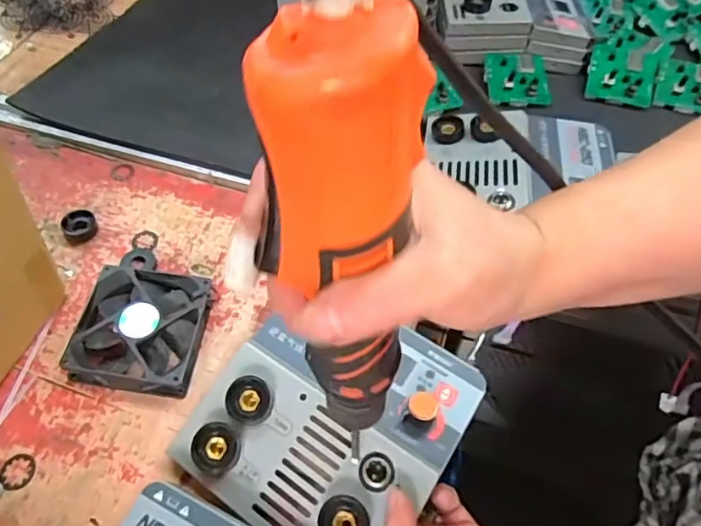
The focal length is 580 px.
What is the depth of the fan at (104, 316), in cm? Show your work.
Endpoints: (75, 326), (199, 351)
Actual size ≈ 9.9 cm
Size in pixels = √((199 - 75)² + (351 - 326)²) = 126 px
Distance = focal length · actual size / size in pixels = 580 · 9.9 / 126 = 45.6 cm
